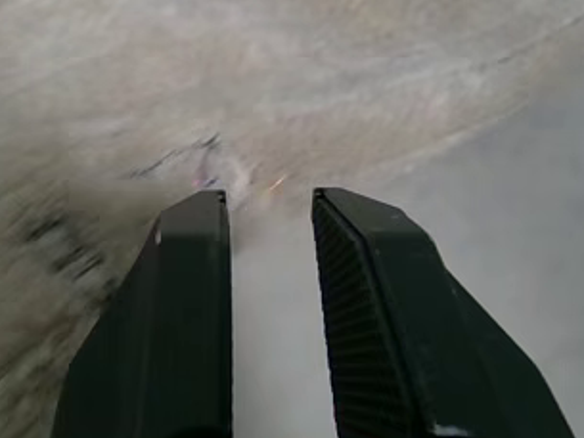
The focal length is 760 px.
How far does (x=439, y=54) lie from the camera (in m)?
0.175

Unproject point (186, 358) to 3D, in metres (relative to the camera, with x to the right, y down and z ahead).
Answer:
(-0.009, 0.012, 0.066)

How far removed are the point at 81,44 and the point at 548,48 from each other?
0.125 metres

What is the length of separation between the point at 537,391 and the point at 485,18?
0.446 ft

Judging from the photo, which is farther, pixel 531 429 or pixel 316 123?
pixel 316 123

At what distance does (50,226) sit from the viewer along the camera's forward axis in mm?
103

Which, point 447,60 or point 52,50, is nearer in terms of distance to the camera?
point 52,50

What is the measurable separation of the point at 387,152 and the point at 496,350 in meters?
0.087

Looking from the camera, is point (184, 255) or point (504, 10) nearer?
point (184, 255)

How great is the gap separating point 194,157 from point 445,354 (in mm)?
63

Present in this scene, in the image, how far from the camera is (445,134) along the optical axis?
173mm

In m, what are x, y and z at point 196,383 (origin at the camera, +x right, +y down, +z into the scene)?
(-0.008, 0.014, 0.064)

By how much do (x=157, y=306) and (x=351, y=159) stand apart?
0.268 feet

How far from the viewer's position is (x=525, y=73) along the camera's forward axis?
0.192 metres

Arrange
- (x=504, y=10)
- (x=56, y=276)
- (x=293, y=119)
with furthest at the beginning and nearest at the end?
(x=504, y=10) > (x=293, y=119) > (x=56, y=276)

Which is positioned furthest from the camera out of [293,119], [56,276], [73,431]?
[293,119]

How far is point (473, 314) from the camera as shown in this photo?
7.3 cm

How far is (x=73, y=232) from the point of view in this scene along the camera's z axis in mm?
104

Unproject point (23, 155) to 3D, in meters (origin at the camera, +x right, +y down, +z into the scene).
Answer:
(-0.040, -0.009, 0.108)

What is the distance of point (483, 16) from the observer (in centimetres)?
18.6

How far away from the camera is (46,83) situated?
0.386 ft

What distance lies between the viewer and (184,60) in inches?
5.32
